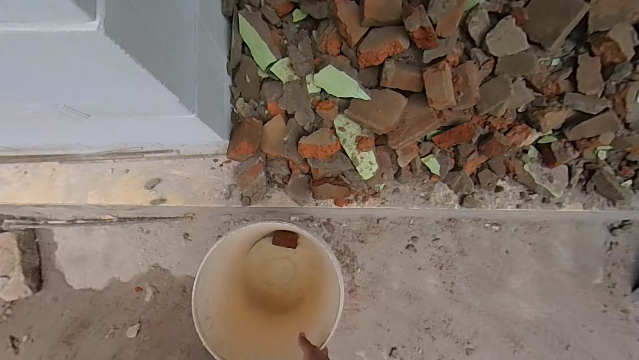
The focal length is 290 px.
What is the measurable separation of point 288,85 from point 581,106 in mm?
744

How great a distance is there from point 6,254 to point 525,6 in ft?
5.188

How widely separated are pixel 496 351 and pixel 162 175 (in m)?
1.224

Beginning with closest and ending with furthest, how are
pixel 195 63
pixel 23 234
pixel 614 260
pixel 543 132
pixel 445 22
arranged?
1. pixel 195 63
2. pixel 445 22
3. pixel 543 132
4. pixel 23 234
5. pixel 614 260

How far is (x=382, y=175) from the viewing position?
80.4 cm

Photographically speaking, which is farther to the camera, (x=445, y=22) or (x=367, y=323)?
(x=367, y=323)

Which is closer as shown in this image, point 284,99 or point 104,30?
point 104,30

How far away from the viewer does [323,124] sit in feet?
2.553

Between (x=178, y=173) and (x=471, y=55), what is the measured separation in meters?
0.853

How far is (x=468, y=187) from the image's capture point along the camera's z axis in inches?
32.76

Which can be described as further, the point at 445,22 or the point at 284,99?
the point at 284,99

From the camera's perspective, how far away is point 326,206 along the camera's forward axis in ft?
2.740

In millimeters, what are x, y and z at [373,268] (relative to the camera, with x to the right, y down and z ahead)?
(185, 303, 982)

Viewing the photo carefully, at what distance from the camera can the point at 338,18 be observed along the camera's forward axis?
69.0cm

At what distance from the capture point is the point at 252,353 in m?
0.610

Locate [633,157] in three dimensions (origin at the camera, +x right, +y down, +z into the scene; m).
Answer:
(0.894, -0.063, 0.817)

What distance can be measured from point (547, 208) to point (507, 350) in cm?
51.4

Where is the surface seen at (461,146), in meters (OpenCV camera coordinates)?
(0.410, -0.096, 0.827)

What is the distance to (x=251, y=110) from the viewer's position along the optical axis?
821mm

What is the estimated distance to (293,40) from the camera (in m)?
0.818

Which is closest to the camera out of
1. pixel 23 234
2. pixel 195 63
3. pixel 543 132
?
pixel 195 63

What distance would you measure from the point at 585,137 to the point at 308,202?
753 millimetres

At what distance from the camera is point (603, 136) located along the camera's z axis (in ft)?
2.413
